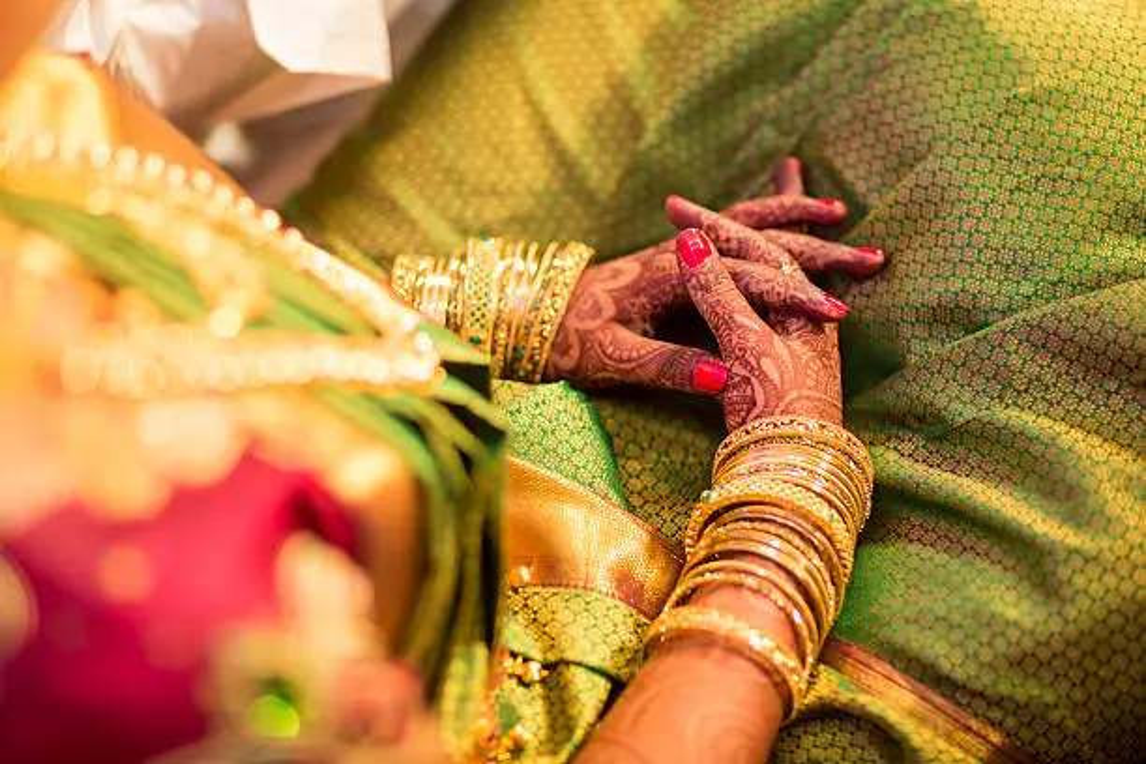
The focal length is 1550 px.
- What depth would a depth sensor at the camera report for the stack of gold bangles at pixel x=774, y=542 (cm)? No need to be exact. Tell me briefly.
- Maybe 63 centimeters.
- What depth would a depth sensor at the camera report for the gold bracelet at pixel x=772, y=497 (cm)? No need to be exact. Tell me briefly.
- Maybe 64 centimeters.
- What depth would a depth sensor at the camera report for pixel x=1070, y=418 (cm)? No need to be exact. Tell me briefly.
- Maybe 66 centimeters.
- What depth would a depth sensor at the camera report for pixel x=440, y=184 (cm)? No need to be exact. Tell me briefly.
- Maybe 86 centimeters.
